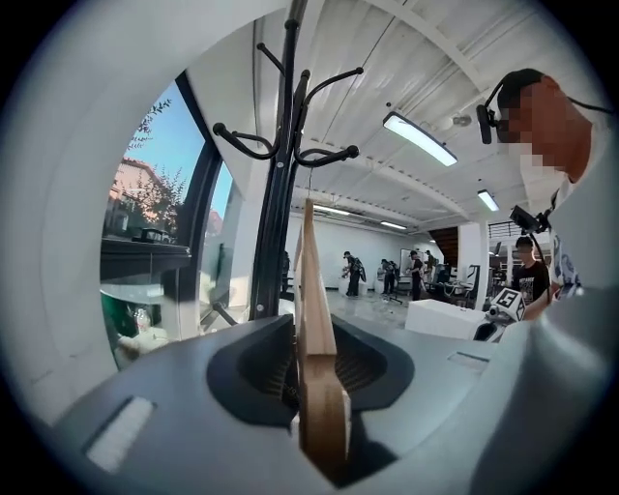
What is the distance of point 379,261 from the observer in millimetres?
4755

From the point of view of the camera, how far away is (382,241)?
4742mm

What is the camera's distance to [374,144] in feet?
5.85

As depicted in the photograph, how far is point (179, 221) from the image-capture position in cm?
65.8

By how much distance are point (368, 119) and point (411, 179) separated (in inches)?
62.43

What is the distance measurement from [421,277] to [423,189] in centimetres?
291.5

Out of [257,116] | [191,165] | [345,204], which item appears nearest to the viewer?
[191,165]

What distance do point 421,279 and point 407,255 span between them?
35.09 inches

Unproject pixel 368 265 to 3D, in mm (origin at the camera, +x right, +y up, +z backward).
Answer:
(1997, -672, -4762)

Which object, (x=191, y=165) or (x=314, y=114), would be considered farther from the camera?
(x=314, y=114)

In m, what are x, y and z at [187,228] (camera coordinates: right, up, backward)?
(-0.718, 0.101, -0.712)

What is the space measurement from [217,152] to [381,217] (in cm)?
447.7

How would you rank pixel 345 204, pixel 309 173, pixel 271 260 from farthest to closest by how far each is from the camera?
1. pixel 345 204
2. pixel 309 173
3. pixel 271 260

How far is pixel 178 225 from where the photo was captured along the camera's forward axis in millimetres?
654

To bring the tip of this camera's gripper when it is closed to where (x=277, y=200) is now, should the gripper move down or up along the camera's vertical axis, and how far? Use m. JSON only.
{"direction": "up", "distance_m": 0.132}

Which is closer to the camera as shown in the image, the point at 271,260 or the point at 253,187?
the point at 271,260

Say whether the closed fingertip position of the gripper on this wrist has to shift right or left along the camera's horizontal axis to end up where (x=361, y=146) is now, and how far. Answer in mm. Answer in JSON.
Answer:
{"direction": "right", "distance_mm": 772}

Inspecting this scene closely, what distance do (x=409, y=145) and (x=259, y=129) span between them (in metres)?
2.03

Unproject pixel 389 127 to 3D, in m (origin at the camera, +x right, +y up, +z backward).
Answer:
(0.804, 1.197, -1.123)

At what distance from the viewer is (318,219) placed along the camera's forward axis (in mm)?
4646

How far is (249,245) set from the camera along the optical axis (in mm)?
1661

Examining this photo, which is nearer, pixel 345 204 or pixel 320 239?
pixel 345 204

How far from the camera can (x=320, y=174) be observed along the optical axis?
280.7cm

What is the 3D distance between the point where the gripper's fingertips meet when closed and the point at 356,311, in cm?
353.9

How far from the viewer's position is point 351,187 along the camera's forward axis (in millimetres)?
3141

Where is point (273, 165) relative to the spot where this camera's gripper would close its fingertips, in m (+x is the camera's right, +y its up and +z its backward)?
(-0.074, 0.200, -0.134)

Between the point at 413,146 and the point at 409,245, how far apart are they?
4.15 metres
